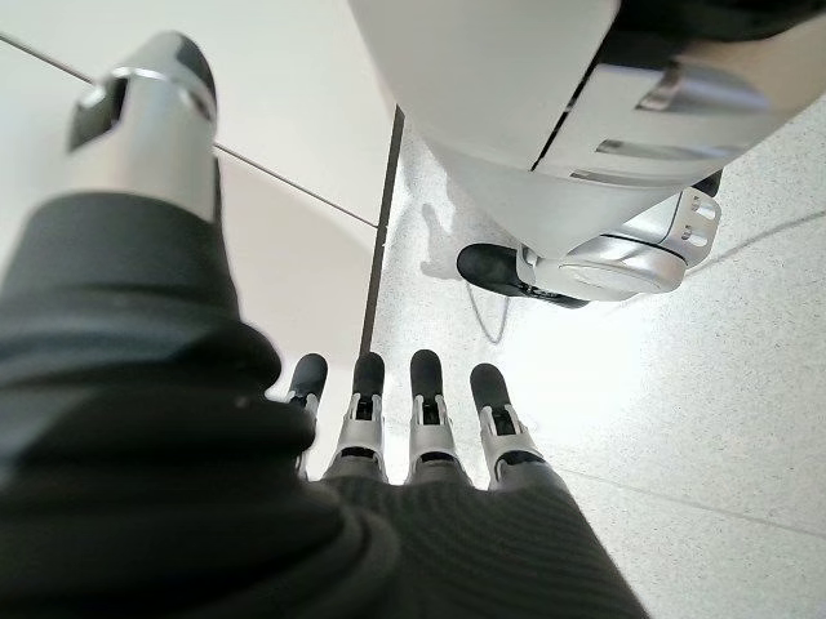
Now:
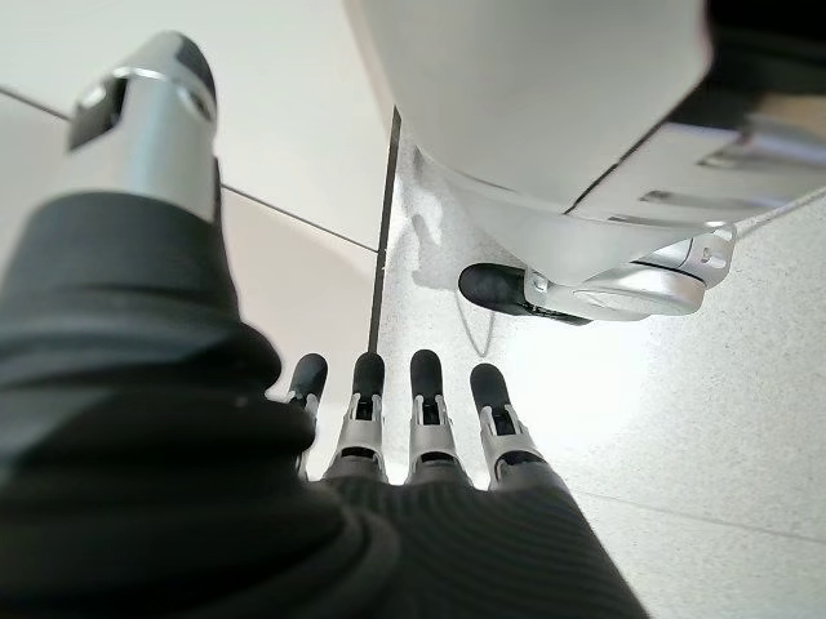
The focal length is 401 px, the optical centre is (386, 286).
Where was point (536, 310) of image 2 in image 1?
[531, 290]
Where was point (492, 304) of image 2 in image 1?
[488, 285]
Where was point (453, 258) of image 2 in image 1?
[453, 238]
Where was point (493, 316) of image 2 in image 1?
[492, 297]
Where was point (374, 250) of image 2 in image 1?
[374, 226]
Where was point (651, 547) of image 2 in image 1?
[628, 525]
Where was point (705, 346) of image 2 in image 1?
[696, 334]
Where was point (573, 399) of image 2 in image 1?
[562, 380]
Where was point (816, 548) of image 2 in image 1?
[792, 536]
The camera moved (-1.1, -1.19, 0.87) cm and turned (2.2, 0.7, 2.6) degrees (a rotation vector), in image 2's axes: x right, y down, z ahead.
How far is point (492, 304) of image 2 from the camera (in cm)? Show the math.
Same point in image 1: (488, 285)
Lens distortion: small
Without the rotation = (488, 285) rotated by (-2.2, -0.7, -2.6) degrees = (483, 296)
Parallax in x = 483 − 492 = -9 px, too small to triangulate
Depth ≈ 59.6 cm
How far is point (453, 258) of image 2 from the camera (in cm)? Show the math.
Same point in image 1: (453, 238)
Lens distortion: small
Without the rotation = (453, 238) rotated by (-2.2, -0.7, -2.6) degrees = (446, 251)
Parallax in x = 446 − 453 = -7 px, too small to triangulate
Depth ≈ 63.3 cm
